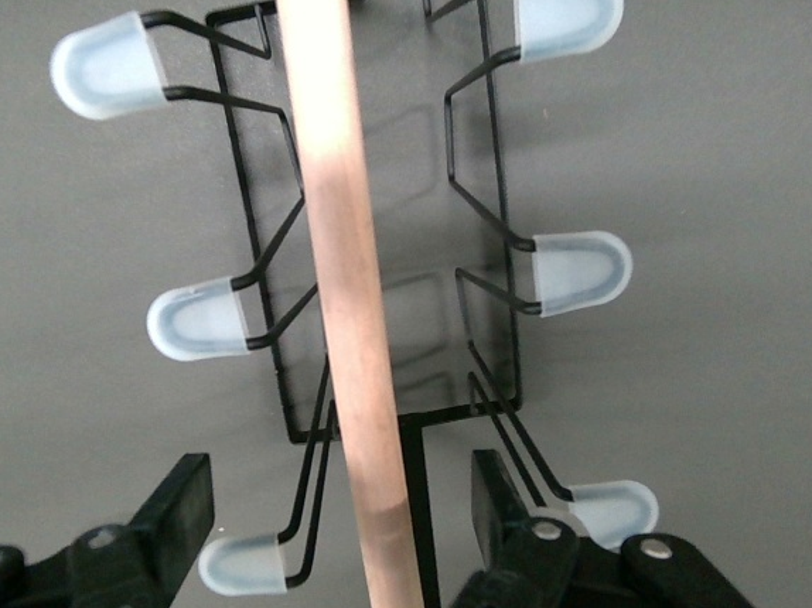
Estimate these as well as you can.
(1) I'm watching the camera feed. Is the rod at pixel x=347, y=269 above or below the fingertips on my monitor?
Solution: above
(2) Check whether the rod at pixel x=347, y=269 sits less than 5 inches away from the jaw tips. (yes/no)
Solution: yes
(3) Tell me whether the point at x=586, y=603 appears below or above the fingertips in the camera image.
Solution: below
